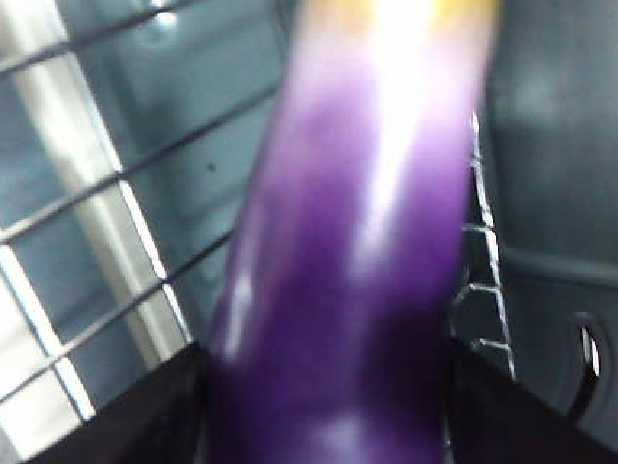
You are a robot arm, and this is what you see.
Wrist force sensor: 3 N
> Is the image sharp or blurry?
Blurry, especially up close
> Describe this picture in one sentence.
A glossy purple eggplant with a pale, yellowish end is seen up close at the gripper, with a wire rack and a dark grey surface behind it.
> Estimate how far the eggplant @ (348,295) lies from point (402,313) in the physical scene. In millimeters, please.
9 millimeters
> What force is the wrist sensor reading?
3 N
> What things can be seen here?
Eggplant, wire rack, dark gripper fingers, dark grey surface
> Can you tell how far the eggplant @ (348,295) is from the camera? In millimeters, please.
Somewhere near 98 millimeters.
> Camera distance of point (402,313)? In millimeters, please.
Depth: 100 millimeters.
